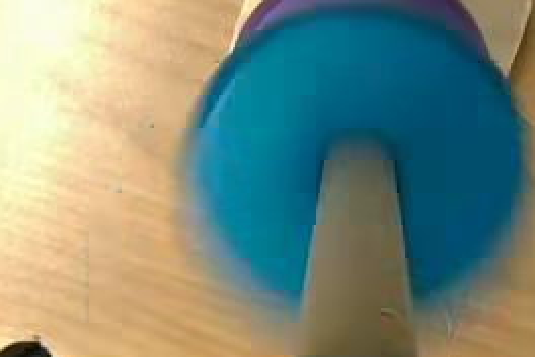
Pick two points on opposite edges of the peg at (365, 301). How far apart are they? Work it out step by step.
Actual span ≈ 1.3 cm
Opposite edges: (304, 301), (410, 301)
Apparent span = 410 - 304 = 106 px
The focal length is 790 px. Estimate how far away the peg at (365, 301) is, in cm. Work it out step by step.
Distance from the camera = focal length × actual span / apparent span = 790 × 1.3 / 106 = 9.7 cm
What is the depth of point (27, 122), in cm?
26.2
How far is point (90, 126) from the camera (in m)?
0.263
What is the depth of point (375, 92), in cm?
15.8
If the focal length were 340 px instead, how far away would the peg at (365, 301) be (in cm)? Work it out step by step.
Distance from the camera = focal length × actual span / apparent span = 340 × 1.3 / 106 = 4.2 cm
